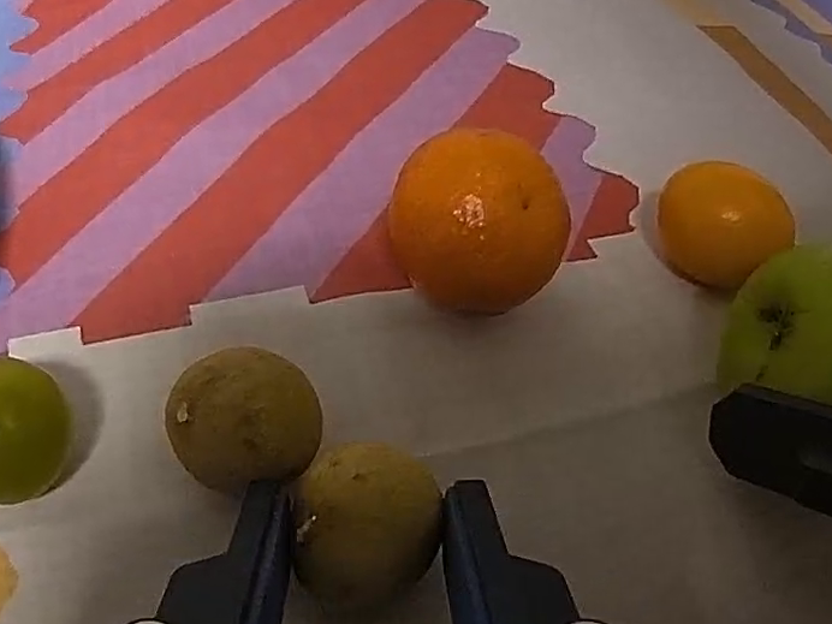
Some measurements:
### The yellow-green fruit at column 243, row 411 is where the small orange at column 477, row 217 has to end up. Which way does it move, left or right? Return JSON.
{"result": "left"}

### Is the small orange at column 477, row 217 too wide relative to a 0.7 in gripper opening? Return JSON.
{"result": true}

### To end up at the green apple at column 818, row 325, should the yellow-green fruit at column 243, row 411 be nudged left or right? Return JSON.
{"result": "right"}

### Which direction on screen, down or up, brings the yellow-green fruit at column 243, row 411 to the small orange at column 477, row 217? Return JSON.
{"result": "up"}

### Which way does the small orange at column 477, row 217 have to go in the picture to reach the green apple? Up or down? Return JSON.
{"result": "down"}

